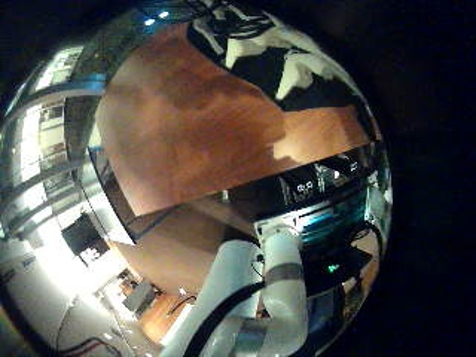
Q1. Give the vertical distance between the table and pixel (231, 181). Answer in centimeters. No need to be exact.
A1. 0

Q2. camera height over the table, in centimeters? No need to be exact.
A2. 24

